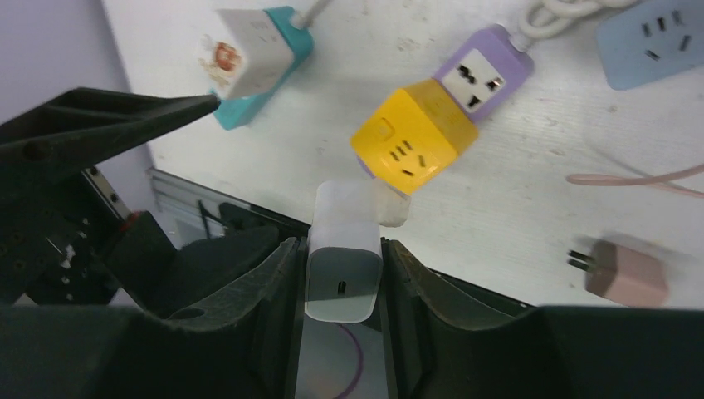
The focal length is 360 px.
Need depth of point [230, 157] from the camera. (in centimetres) 50.3
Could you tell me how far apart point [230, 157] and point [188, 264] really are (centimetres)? 28.8
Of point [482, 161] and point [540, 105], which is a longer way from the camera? point [482, 161]
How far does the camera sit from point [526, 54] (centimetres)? 25.5
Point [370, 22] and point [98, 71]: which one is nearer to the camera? point [370, 22]
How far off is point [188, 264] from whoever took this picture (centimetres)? 24.0
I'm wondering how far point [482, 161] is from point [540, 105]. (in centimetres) 6.4
